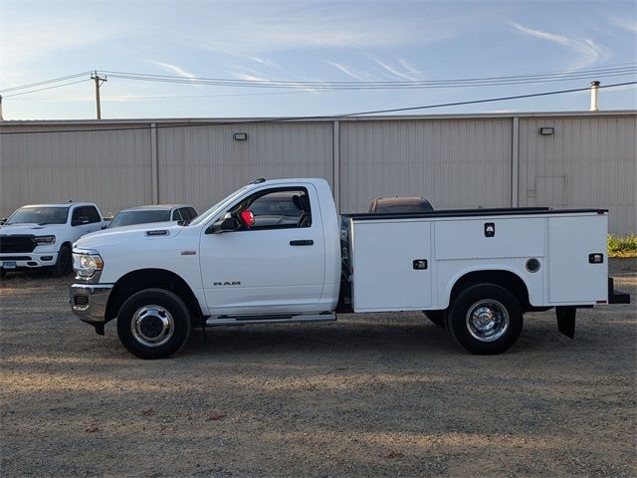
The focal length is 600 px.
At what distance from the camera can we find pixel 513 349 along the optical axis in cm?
743

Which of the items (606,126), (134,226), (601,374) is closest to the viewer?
(601,374)

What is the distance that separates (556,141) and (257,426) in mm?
18495

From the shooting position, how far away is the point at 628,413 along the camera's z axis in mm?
5133

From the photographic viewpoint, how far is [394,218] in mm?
6973

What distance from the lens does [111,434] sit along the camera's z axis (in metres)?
4.80

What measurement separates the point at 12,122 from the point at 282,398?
19427 millimetres

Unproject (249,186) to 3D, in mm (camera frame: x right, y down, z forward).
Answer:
(-851, -643, 7359)

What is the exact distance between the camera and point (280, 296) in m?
7.07

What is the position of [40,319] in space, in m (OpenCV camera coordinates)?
(-4.54, 1.31, 9.77)

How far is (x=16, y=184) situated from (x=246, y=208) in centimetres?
1714

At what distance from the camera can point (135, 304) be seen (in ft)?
22.6

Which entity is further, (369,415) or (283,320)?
(283,320)

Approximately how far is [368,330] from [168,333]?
3.03 m

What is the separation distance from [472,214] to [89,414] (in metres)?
4.57

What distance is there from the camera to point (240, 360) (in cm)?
702

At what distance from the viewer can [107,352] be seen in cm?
750

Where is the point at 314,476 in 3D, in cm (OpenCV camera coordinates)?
(-3, 159, 400)

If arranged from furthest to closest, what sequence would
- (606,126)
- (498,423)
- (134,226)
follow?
(606,126), (134,226), (498,423)

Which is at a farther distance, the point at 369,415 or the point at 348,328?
the point at 348,328

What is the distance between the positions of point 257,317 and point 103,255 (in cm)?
193

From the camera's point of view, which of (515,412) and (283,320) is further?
(283,320)

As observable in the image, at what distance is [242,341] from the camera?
814cm
